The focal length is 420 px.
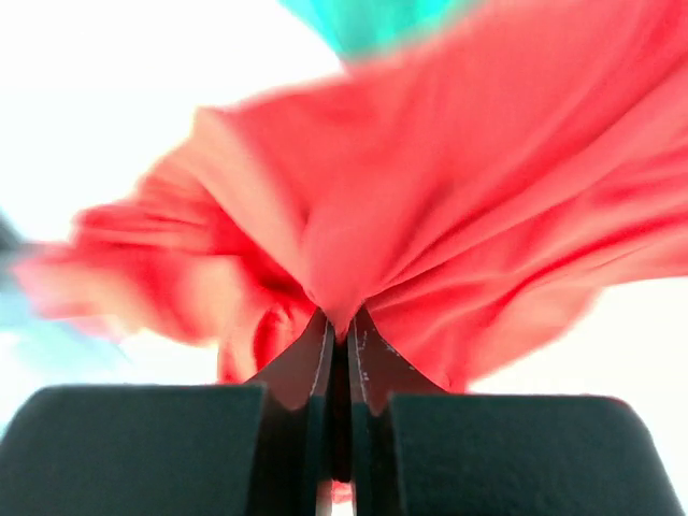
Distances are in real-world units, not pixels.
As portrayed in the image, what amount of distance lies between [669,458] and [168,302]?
0.29m

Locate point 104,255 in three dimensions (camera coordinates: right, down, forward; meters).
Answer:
(-0.135, -0.005, 0.233)

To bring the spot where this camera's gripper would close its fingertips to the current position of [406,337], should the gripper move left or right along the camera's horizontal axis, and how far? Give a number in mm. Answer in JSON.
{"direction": "right", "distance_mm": 33}

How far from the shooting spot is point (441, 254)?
0.20m

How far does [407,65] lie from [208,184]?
0.12 metres

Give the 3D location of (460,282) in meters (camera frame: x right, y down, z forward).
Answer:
(0.059, 0.009, 0.214)

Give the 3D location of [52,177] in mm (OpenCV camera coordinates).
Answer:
(-196, -57, 277)

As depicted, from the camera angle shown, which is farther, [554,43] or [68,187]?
[68,187]

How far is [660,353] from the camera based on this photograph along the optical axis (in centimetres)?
22.4

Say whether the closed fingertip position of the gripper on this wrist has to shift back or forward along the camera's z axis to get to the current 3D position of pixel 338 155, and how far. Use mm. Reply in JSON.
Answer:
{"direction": "forward", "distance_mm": 54}

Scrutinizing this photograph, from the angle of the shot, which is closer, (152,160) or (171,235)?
(171,235)

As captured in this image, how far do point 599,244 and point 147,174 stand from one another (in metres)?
0.24

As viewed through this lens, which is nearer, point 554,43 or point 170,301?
point 554,43

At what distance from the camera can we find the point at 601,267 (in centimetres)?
21.5

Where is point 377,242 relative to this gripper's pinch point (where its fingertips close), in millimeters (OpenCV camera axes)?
(16, -27, 40)

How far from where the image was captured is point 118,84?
26.5cm

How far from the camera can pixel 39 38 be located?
271mm

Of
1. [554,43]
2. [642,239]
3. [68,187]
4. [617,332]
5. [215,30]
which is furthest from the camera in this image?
[68,187]

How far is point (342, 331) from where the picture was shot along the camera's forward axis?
0.389 feet

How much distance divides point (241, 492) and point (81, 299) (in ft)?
0.82

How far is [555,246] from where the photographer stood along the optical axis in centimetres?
20.7

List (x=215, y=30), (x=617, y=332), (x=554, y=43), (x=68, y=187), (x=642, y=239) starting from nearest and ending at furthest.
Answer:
(x=554, y=43)
(x=642, y=239)
(x=617, y=332)
(x=215, y=30)
(x=68, y=187)

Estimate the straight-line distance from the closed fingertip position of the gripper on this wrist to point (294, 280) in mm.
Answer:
72

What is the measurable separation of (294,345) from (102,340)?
23.4 centimetres

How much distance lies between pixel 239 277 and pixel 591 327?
19.3cm

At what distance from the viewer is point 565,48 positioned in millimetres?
183

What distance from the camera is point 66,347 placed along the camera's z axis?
284 mm
